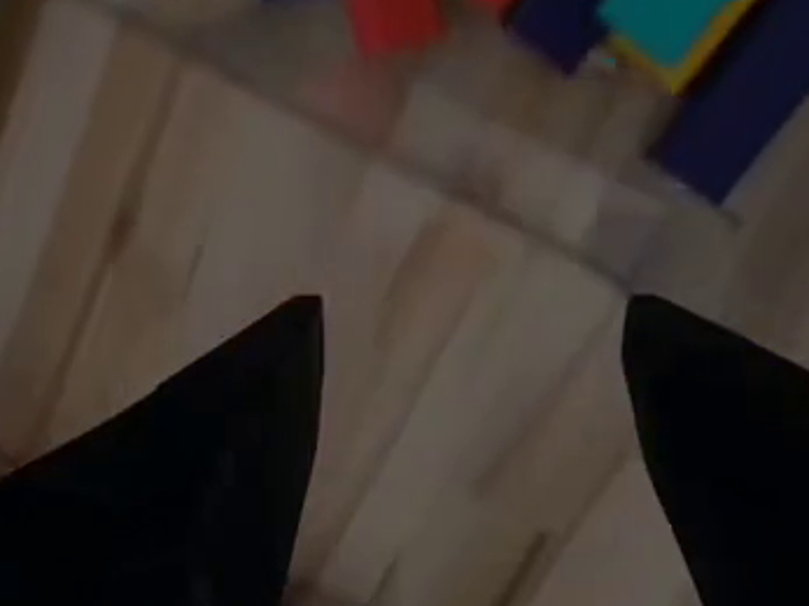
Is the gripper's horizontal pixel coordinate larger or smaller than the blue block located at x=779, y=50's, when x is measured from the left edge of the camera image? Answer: smaller
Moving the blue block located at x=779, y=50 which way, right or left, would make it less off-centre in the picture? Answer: left
